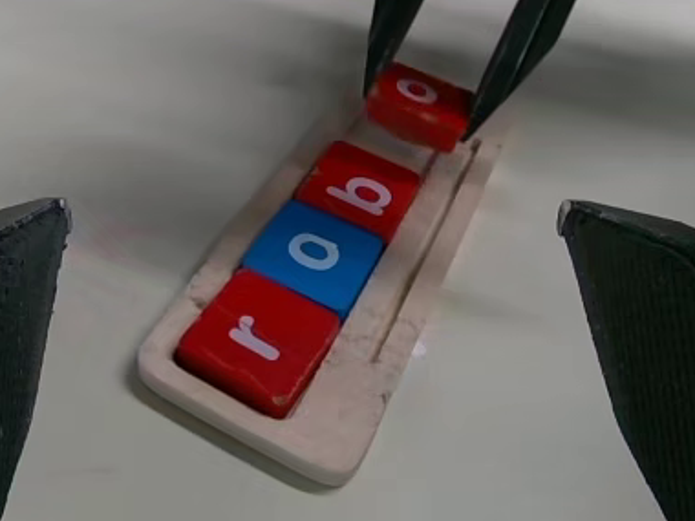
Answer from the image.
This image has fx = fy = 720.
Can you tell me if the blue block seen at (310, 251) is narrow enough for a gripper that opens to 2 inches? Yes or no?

yes

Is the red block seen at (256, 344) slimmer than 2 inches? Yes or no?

yes

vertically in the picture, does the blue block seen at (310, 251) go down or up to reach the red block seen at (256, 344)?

down

